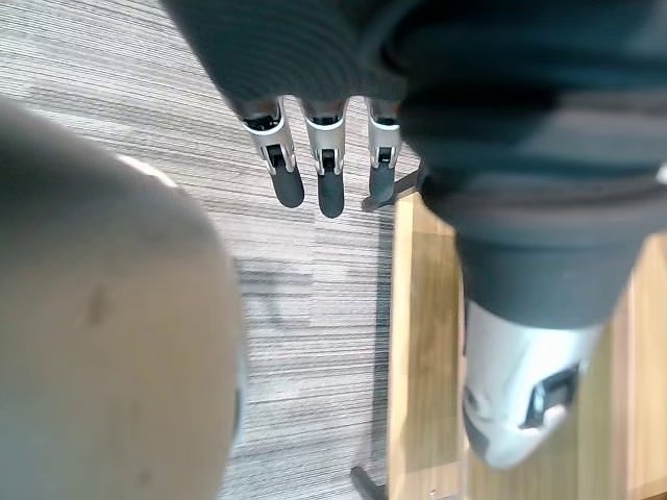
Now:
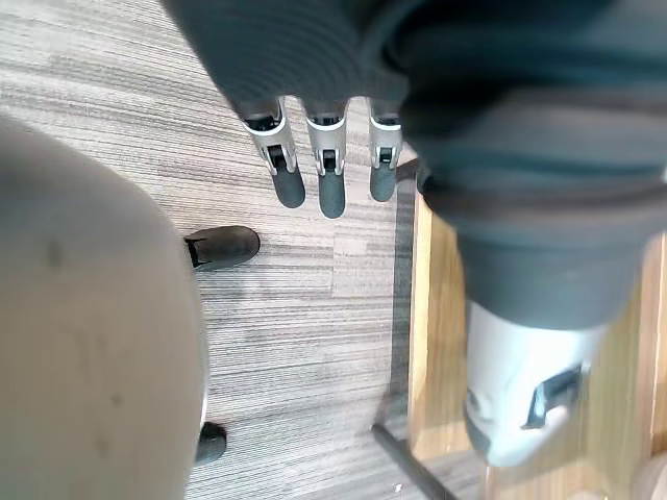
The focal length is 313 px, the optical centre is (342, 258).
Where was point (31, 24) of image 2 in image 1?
[13, 57]
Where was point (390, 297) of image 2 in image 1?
[371, 326]
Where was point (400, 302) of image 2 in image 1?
[382, 332]
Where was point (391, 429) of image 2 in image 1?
[370, 473]
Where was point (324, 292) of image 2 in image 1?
[301, 321]
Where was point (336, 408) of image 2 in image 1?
[311, 449]
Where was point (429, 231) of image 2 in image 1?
[408, 259]
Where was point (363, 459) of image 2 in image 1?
out of view
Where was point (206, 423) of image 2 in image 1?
hidden
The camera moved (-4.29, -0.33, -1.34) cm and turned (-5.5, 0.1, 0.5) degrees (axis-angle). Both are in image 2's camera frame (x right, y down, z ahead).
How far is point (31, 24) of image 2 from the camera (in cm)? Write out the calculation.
In image 1: (13, 57)
Lens distortion: too large to triangulate
Depth: about 41.1 cm
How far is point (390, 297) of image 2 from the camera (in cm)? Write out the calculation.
In image 1: (371, 326)
Lens distortion: small
Without the rotation = (371, 326) rotated by (5.5, -0.1, -0.5) degrees = (370, 295)
Shift in x = 370 - 390 = -20 px
Pixels from centre = 370 - 342 = 28 px
Depth = (focal length * move right - pixels from centre * move ahead) / shift = (313 * (-4.29) - 28 * (-1.34)) / (-20) = (-1342.77 - (-37.52)) / (-20) = -1305.25 / (-20) = 65.3 cm
